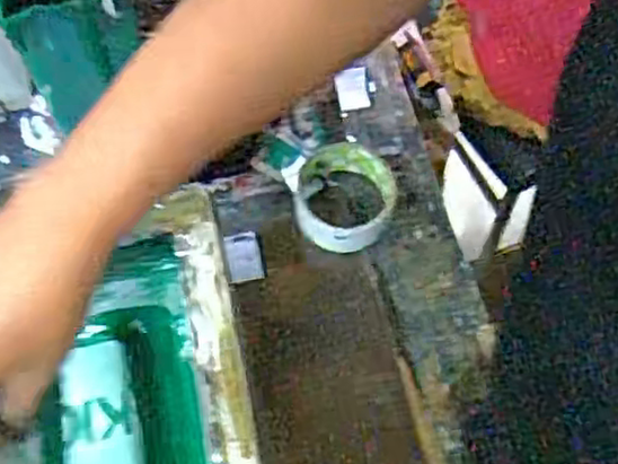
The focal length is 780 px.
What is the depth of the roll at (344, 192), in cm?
67.8
